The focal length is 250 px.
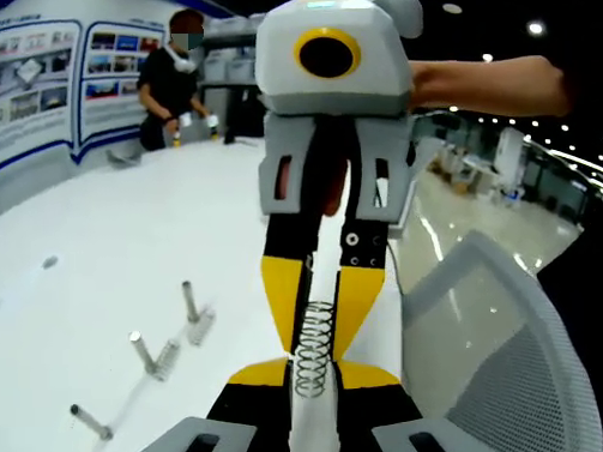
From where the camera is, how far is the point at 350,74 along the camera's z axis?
95 millimetres

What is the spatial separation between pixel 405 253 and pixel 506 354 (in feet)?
7.02

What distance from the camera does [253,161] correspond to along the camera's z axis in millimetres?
1069

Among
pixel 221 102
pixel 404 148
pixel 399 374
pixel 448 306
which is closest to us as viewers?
pixel 404 148

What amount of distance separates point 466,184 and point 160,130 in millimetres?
5600

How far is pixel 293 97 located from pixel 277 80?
1.3 centimetres

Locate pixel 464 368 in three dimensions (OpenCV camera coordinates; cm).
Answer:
(19.4, 16.7, 22.2)

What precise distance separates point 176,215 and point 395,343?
1.626 feet

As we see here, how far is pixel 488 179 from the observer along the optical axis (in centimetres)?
456.8

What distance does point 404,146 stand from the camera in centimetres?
11.7

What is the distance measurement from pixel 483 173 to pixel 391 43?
613.4 centimetres

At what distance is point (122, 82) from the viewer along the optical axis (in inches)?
63.24

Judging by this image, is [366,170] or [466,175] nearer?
[366,170]

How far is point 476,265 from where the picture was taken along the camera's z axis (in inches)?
10.88

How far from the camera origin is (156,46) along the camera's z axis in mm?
1752

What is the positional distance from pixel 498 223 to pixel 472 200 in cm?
110.3

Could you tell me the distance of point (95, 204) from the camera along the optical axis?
521mm

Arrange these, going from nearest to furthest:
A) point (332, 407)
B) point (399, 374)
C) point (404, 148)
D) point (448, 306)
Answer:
point (404, 148), point (332, 407), point (399, 374), point (448, 306)

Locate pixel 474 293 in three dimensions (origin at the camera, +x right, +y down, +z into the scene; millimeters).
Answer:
(224, 84, 268)

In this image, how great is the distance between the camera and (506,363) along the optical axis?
17.5cm

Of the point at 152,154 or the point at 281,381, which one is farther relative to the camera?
the point at 152,154

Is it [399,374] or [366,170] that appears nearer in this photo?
[366,170]

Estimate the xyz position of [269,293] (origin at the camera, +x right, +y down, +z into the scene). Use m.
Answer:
(-0.015, 0.031, 0.115)
